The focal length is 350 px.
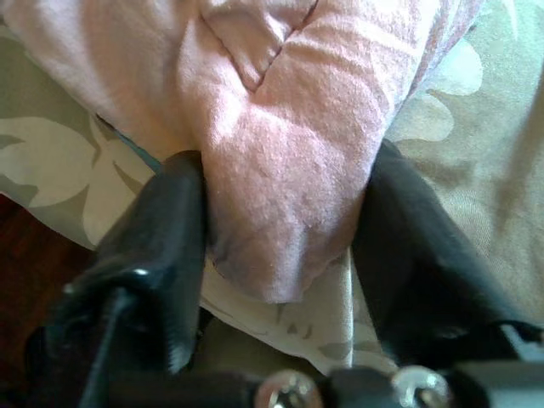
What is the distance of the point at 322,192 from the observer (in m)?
0.073

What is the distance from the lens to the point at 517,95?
10.1 centimetres

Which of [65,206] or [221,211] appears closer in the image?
[221,211]

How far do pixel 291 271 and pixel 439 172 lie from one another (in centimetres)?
5.3

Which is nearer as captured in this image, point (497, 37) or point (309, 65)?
point (309, 65)

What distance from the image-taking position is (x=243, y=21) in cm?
8.1

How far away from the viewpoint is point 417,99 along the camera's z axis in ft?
0.322

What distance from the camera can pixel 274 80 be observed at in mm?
79

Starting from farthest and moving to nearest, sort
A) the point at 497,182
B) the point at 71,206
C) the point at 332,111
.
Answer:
the point at 71,206, the point at 497,182, the point at 332,111

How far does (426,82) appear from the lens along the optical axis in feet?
0.320

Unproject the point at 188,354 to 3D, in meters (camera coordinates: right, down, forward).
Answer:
(-0.017, 0.031, 0.068)

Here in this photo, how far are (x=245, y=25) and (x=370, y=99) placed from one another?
35mm

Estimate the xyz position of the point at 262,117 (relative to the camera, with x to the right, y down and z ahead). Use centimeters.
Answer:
(-0.2, -1.9, 7.6)

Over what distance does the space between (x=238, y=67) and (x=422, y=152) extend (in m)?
0.056

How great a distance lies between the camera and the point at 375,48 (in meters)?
0.075

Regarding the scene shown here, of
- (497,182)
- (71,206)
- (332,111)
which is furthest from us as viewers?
(71,206)

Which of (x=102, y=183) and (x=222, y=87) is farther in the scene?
(x=102, y=183)

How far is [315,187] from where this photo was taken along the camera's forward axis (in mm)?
73

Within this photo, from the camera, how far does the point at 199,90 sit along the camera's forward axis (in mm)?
82

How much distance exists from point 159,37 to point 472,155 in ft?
0.307

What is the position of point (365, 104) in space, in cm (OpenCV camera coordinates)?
(2.0, -2.0, 7.2)

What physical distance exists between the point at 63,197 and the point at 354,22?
0.367 feet
